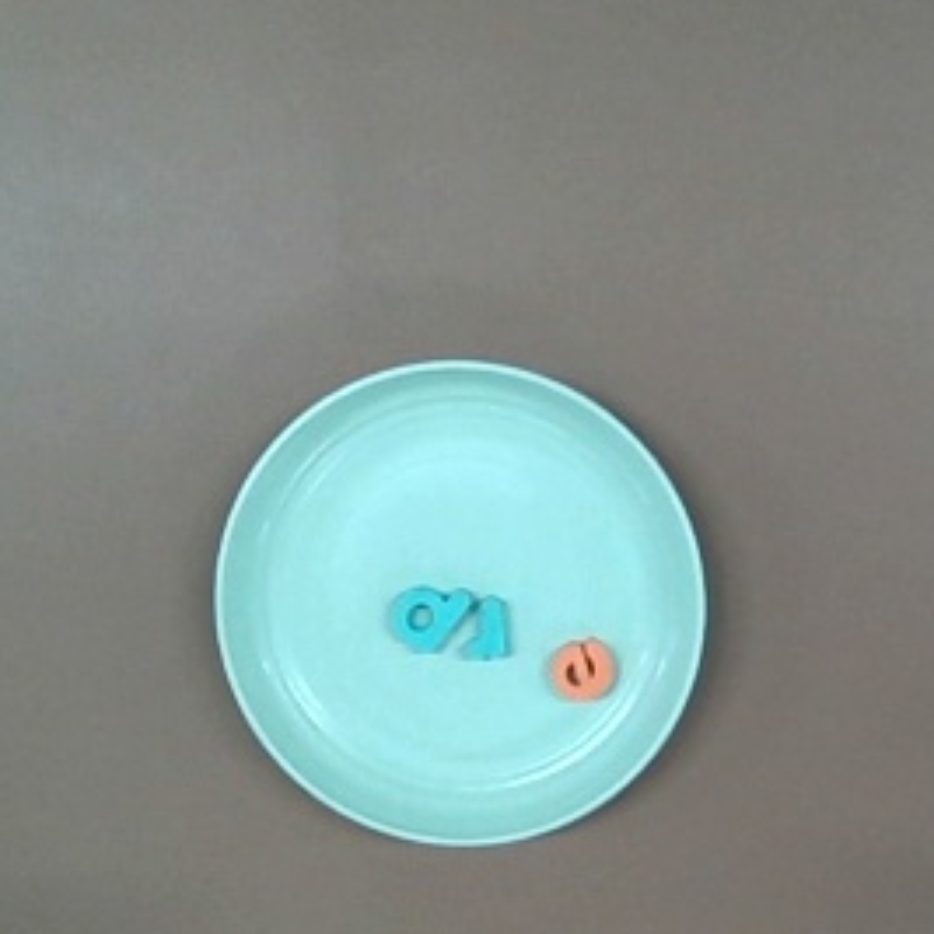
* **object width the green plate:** 20.1 centimeters
